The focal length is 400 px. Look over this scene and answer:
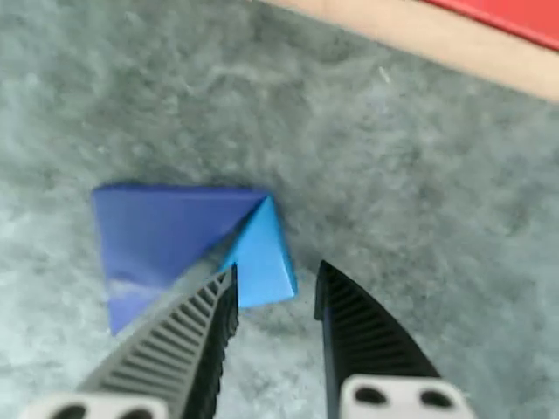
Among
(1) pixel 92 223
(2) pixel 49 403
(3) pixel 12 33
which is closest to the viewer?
(2) pixel 49 403

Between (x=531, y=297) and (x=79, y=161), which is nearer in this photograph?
(x=79, y=161)

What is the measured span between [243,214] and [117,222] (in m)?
0.035

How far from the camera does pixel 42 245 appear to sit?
4.80 inches

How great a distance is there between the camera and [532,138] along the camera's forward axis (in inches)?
4.25

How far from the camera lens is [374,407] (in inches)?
2.74

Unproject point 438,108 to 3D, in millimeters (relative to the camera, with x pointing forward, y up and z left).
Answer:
(104, 25, -44)

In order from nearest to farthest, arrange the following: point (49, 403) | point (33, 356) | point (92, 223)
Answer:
1. point (49, 403)
2. point (92, 223)
3. point (33, 356)

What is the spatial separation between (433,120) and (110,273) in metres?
0.101

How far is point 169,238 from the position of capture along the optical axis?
0.114 m

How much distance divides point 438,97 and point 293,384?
0.359 feet

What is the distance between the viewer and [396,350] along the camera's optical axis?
85mm

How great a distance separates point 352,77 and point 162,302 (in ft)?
0.287

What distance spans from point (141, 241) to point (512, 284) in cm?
11.7

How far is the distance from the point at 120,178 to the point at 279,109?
0.159ft

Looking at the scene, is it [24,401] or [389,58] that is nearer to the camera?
[389,58]

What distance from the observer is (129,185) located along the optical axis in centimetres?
11.1

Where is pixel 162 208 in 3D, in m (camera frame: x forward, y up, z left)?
(0.109, -0.001, 0.030)

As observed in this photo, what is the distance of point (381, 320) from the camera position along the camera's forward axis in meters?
0.094

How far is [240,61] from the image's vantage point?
99mm

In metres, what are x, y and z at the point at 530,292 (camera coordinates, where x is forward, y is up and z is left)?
(0.132, -0.029, -0.086)

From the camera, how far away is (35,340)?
5.42 inches

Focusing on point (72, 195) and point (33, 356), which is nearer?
point (72, 195)
